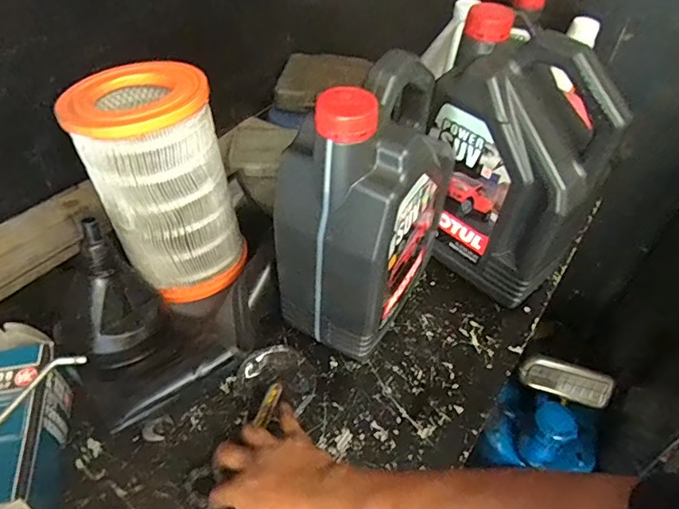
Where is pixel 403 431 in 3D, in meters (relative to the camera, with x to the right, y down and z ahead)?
(0.076, 0.210, 0.590)

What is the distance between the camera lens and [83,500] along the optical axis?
523 mm

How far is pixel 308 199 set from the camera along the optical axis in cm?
48.6

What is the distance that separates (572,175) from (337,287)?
11.62 inches

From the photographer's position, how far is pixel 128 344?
1.864 ft

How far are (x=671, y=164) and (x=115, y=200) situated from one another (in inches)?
38.72

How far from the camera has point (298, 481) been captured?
1.408ft

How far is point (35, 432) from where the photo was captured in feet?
1.641

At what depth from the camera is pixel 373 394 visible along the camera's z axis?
0.622 meters

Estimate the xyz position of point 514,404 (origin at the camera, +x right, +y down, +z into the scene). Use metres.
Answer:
(0.426, 0.364, 1.203)

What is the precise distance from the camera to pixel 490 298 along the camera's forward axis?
28.36 inches

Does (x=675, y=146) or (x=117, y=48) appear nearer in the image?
(x=117, y=48)

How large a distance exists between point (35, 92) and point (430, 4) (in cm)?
66.0

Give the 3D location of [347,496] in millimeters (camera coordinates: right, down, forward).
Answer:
(7, 199, 407)

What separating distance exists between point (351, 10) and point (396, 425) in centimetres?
78.6

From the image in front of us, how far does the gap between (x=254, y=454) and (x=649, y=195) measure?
0.976 m

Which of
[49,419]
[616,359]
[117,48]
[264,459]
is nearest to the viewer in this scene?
[264,459]

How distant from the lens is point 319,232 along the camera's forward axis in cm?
50.5

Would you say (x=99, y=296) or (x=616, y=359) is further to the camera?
(x=616, y=359)

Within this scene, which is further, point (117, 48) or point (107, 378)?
point (117, 48)

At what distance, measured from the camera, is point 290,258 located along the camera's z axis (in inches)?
22.00

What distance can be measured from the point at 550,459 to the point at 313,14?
110.0 cm

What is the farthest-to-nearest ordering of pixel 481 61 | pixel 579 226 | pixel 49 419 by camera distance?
pixel 579 226, pixel 481 61, pixel 49 419
